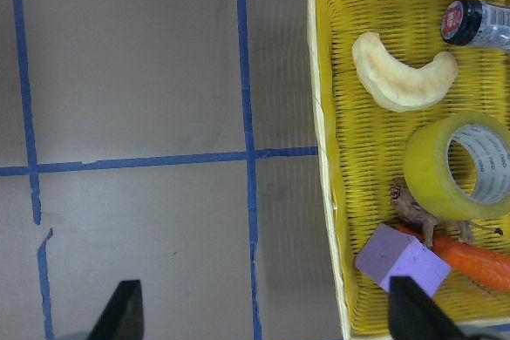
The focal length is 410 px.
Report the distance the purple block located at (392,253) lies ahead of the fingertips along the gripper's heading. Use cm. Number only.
24.8
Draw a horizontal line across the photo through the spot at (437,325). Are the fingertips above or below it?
above
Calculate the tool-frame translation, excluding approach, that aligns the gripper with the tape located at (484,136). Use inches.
9.8 to the right and 1.4 up
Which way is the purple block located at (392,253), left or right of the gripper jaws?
right
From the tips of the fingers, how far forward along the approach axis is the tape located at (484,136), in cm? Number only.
27.1
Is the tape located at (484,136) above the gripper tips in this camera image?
yes
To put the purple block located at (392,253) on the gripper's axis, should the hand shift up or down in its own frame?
down
